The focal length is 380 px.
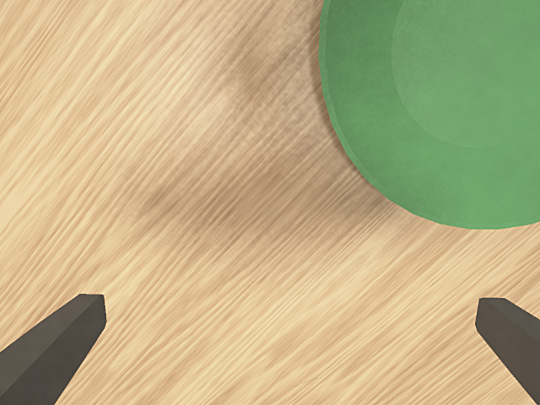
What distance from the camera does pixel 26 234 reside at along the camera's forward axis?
0.22 metres

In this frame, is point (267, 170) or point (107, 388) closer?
point (267, 170)

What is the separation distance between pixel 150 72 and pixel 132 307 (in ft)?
0.45

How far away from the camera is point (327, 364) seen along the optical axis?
0.25 meters

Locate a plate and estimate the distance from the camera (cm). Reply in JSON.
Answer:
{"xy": [439, 104], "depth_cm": 19.6}

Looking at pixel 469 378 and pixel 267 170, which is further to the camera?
pixel 469 378

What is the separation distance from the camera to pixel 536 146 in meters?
0.20

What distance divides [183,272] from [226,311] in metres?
0.04

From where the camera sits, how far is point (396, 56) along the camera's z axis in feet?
0.62

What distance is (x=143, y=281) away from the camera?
0.747 ft

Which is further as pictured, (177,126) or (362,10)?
(177,126)

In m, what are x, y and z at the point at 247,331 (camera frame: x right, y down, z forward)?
(-0.014, 0.081, 0.239)

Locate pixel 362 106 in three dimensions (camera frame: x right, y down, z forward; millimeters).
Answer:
(45, -46, 185)

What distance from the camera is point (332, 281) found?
0.23 m

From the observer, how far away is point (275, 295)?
23.2cm

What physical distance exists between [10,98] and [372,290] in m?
0.23

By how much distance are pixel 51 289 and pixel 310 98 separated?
7.40 inches

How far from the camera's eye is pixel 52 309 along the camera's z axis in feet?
0.76
